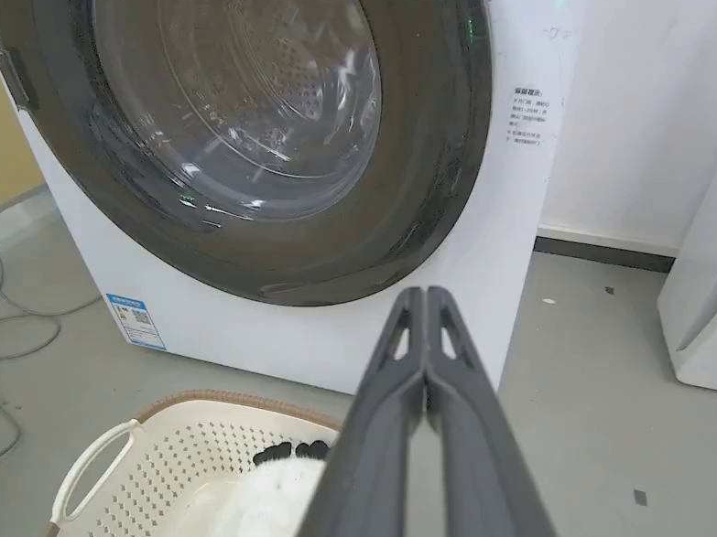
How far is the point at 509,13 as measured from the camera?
32.5cm

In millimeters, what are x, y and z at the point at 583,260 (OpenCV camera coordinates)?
(512, -20, 969)

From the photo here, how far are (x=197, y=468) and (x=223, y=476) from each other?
35 mm

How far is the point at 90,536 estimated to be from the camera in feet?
1.564

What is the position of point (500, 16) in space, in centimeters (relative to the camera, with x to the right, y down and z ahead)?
(10.6, -19.1, 32.8)

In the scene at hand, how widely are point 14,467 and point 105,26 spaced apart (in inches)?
23.48

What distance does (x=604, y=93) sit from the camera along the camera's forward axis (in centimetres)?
75.9

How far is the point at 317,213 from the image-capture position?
1.587 ft

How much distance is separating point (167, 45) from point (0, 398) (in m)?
0.638

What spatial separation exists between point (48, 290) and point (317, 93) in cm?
81.9

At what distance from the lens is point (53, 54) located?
475 millimetres

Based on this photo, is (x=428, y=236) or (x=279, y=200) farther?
(x=279, y=200)

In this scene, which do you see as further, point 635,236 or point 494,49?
point 635,236

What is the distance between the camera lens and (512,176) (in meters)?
0.396

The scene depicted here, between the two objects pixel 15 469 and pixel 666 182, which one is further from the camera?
pixel 666 182

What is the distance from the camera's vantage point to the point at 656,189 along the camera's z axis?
0.821m

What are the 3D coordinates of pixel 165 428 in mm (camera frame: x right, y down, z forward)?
(-224, 188, 553)

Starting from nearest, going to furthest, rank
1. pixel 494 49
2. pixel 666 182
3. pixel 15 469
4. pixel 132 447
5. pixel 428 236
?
pixel 494 49 → pixel 428 236 → pixel 132 447 → pixel 15 469 → pixel 666 182

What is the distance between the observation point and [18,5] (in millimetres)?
448

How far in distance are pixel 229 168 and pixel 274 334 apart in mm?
236

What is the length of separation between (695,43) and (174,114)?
0.790 meters

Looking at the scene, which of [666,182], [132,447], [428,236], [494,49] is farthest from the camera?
[666,182]

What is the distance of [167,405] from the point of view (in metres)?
0.544
